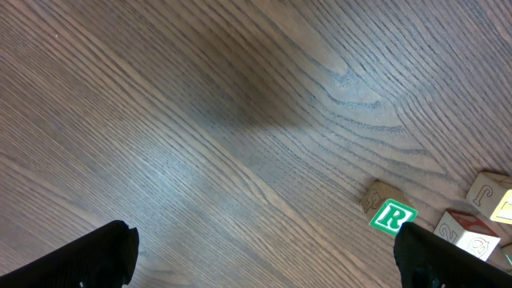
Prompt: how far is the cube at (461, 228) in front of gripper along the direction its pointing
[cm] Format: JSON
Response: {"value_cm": 9.7}

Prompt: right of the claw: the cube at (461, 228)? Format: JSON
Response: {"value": true}

